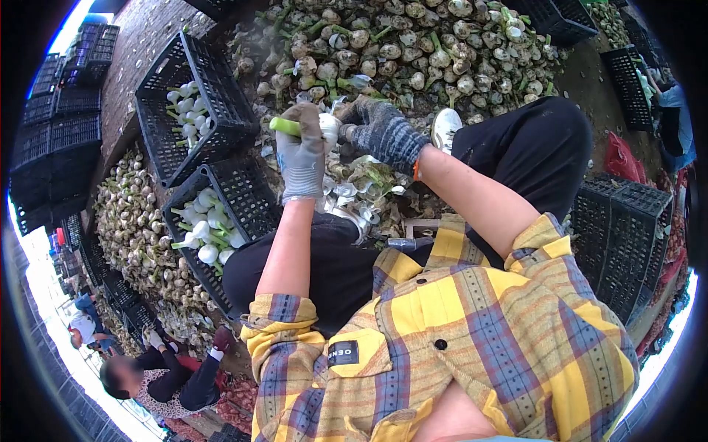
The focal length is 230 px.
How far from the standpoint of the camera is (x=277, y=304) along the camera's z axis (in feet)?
0.852

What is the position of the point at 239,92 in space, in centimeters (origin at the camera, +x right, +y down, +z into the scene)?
(-39.1, -42.4, 60.3)

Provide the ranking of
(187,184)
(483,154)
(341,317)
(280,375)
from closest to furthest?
(280,375) → (341,317) → (483,154) → (187,184)

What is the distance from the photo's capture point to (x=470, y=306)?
193 millimetres

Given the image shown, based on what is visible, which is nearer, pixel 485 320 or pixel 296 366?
pixel 485 320

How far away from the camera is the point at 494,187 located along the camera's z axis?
0.224 m

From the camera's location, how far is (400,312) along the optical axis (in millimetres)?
234

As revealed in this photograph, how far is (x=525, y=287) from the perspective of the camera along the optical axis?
159 millimetres

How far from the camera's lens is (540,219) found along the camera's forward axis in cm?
20.1

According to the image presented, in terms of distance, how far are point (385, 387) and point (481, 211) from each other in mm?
214

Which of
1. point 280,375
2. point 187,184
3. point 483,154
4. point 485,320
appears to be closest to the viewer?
point 485,320

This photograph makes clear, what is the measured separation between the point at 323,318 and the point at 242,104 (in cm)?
67.8

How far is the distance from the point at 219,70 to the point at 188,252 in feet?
2.052

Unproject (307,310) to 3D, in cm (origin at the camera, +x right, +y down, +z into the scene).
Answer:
(-6.4, 12.2, 28.2)

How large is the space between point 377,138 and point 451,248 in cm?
20.2

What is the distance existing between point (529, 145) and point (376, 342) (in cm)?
34.4

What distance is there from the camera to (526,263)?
20.3 centimetres

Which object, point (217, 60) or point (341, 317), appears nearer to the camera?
point (341, 317)

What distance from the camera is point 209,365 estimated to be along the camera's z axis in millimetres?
932

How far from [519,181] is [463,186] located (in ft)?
0.479

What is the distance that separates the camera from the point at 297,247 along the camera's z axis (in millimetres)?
287

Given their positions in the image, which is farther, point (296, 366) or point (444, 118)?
point (444, 118)

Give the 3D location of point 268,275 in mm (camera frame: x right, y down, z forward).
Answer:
(-115, 74, 277)
